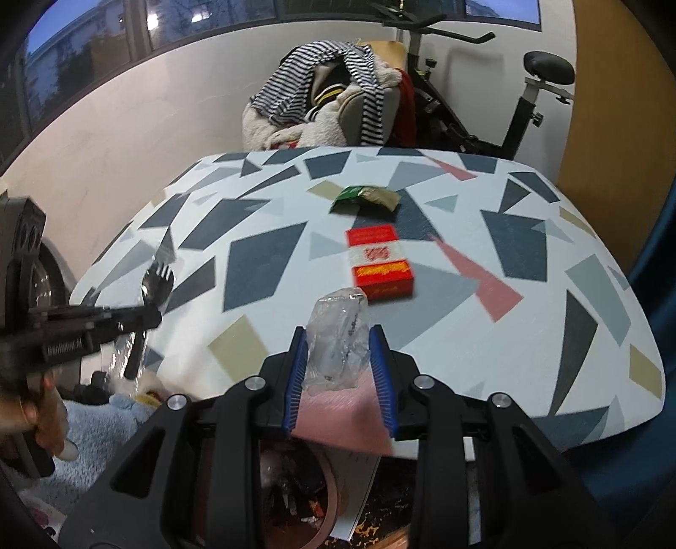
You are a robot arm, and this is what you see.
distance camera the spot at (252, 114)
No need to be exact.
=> About 890 mm
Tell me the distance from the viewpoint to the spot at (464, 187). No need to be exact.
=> About 397 mm
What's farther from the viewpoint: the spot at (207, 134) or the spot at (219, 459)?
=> The spot at (207, 134)
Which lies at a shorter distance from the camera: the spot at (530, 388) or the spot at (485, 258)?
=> The spot at (530, 388)
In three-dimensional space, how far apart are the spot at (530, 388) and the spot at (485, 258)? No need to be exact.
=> About 161 mm
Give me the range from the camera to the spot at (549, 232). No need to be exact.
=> About 292 mm
